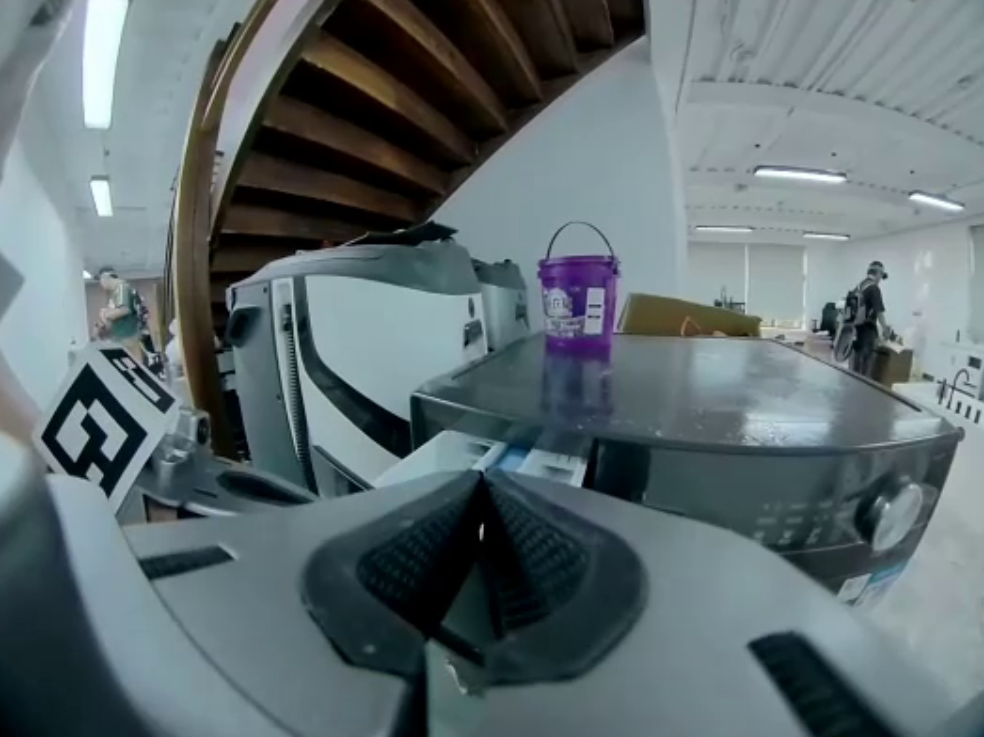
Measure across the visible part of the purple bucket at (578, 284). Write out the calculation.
Real span: about 13.2 cm
Opposite edges: (542, 284), (614, 290)
Span in the image = sqrt((614 - 542)^2 + (290 - 284)^2) = 72 px
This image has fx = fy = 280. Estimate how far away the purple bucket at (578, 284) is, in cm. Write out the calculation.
Distance = focal length * real span / span in the image = 280 * 13.2 / 72 = 51.3 cm
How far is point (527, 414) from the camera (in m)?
0.246
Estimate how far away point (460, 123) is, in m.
1.363
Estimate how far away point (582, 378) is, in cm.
34.1
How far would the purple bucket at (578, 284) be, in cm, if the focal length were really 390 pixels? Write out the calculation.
Distance = focal length * real span / span in the image = 390 * 13.2 / 72 = 71.5 cm
